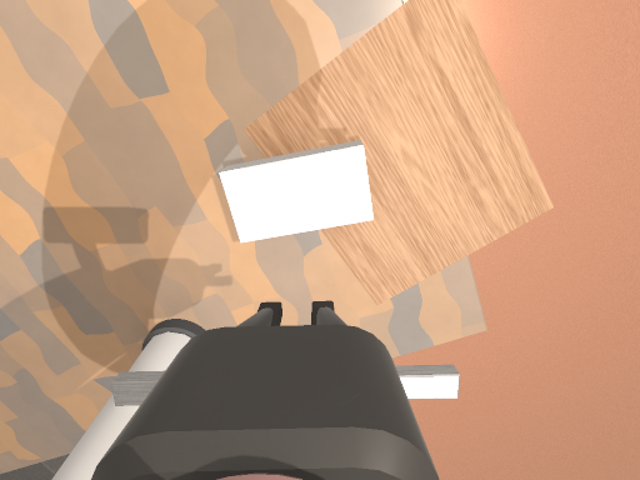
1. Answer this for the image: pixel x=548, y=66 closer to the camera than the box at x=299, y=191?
No
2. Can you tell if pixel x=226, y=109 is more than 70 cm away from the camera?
No
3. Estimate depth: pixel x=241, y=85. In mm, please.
336 mm
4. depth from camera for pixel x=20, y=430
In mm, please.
538 mm
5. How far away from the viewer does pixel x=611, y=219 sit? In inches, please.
44.7 in
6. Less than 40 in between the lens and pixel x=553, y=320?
No
